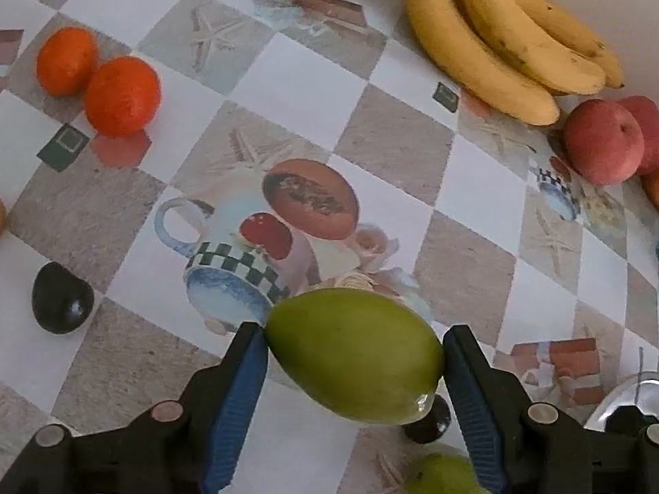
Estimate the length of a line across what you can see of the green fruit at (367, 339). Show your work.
Physical size ≈ 3.7 cm
Edges: (314, 400), (403, 300)
Size in the image = √((403 − 314)² + (400 − 300)²) = 134 px
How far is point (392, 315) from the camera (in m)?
0.110
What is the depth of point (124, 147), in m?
0.184
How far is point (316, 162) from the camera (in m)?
0.221
